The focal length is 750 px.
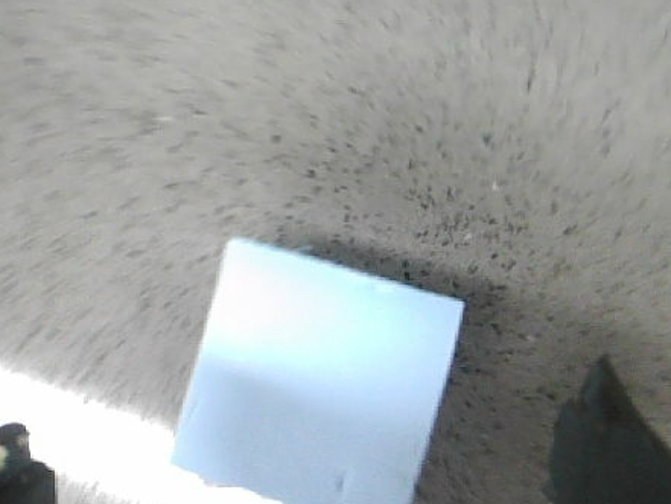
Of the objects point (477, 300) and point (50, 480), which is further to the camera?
point (477, 300)

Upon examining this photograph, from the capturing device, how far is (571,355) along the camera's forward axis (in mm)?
243

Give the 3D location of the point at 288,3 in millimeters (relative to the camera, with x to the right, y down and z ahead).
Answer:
(-16, -82, 251)

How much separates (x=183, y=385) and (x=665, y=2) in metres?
0.20

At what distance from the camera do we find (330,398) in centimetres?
17.5

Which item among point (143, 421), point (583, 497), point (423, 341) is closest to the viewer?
point (583, 497)

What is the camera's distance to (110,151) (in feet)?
0.80

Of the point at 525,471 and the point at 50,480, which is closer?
the point at 50,480

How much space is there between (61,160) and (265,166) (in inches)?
2.66

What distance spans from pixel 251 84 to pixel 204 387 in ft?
0.37

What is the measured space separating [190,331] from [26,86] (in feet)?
0.32

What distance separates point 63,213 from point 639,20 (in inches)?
7.80

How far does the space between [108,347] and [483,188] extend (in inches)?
5.18

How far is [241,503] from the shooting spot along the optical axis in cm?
23.3

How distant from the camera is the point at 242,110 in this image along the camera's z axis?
24.7cm

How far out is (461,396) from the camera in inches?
9.44

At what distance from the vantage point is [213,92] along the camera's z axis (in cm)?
24.7

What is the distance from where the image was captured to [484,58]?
0.25 meters

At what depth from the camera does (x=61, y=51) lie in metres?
0.25

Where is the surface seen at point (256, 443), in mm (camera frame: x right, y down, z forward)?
(-18, 45, 173)

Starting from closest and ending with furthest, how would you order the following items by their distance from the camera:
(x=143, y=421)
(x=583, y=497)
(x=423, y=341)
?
(x=583, y=497) → (x=423, y=341) → (x=143, y=421)

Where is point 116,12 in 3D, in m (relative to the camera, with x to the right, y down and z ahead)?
(-0.073, -0.080, 0.249)
